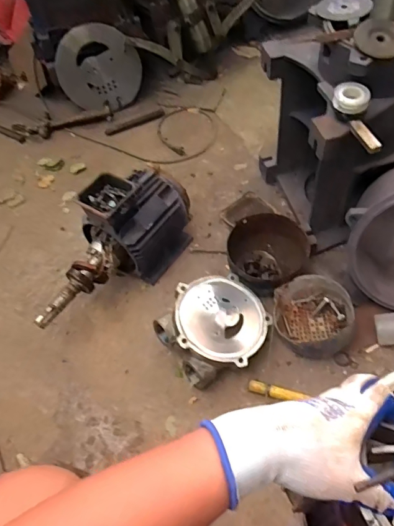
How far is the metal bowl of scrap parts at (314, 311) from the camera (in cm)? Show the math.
Edge pixels: (314, 274), (314, 359)
Physical size ≈ 18.6 cm
Size in pixels = 359 - 274 = 85 px
Focal length ≈ 430 px
Distance = focal length · physical size / size in pixels = 430 · 18.6 / 85 = 94.1 cm
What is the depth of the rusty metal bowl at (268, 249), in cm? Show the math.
Edge pixels: (226, 251), (310, 251)
Physical size ≈ 20.1 cm
Size in pixels = 310 - 226 = 84 px
Distance = focal length · physical size / size in pixels = 430 · 20.1 / 84 = 102.9 cm
